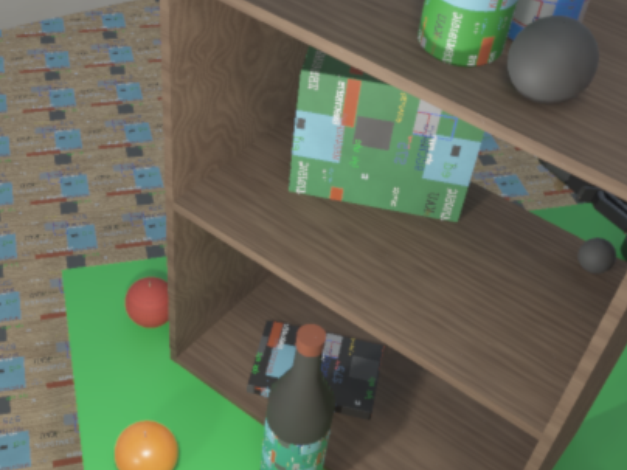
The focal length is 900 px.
closer to viewer the book at pixel [339, 366] vs the ball at pixel [596, 255] - The ball.
the surface at [340, 324] range from camera - 131.6cm.
the box at pixel [377, 143] observed depth - 99.6cm.
